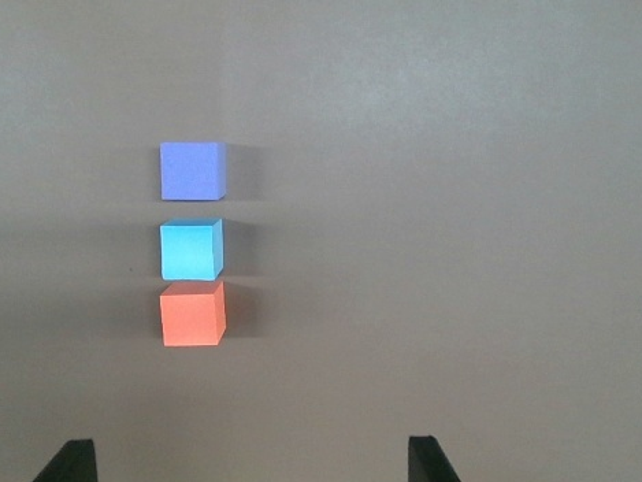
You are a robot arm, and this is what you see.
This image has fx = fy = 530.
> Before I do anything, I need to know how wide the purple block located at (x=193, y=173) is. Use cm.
~6.9 centimetres.
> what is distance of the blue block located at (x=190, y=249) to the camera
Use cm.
~57.7 centimetres.
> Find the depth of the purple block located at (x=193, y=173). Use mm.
~558 millimetres.
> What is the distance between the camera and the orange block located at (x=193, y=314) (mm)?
~594 millimetres.
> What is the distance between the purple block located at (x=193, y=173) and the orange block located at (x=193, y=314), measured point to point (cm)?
~15.7 centimetres.
